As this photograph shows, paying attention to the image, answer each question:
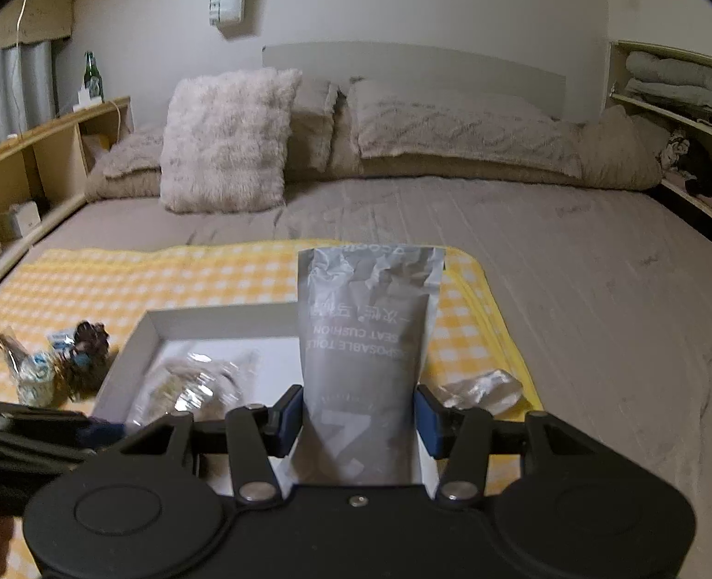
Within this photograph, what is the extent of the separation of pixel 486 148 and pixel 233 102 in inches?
26.09

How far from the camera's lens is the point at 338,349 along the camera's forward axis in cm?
12.4

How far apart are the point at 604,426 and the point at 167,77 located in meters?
1.530

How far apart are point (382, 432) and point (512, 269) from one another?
499mm

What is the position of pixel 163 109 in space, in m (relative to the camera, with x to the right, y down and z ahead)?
(-0.617, -0.586, 0.873)

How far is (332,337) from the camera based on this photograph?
0.418 feet

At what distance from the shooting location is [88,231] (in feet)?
2.265

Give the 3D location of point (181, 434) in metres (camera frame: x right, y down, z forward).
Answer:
(-0.044, 0.036, 0.073)

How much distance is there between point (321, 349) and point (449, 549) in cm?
9.3

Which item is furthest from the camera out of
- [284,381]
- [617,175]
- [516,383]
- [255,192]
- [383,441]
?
[617,175]

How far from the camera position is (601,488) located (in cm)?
4.6

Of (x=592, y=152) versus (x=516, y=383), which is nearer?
(x=516, y=383)

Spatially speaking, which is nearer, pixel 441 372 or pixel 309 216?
pixel 441 372

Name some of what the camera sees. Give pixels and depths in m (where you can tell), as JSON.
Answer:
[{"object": "grey seat-cushion pouch", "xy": [368, 351], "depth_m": 0.122}, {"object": "crumpled clear wrapper", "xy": [479, 389]}, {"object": "yellow checked cloth", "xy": [193, 272], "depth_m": 0.542}]

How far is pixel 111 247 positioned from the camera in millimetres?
628

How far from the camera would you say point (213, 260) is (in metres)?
0.566

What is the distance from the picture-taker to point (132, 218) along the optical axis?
749mm

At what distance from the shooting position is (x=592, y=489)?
47 millimetres
